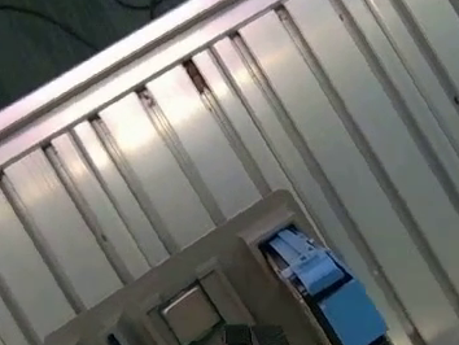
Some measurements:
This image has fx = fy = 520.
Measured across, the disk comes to 0.02 meters.
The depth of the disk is 0.22 meters.
